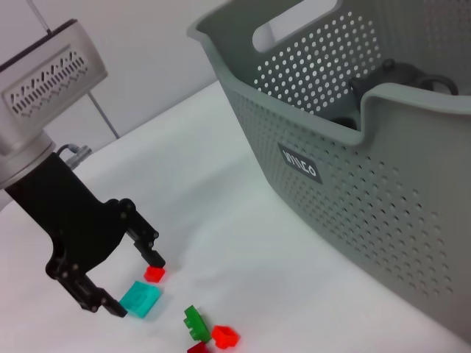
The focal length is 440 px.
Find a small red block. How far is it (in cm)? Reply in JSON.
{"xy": [153, 274], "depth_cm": 44.7}
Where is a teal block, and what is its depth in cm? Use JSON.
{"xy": [140, 298], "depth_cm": 42.6}
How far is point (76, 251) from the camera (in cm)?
35.1
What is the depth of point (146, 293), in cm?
42.9
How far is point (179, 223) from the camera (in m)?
0.52
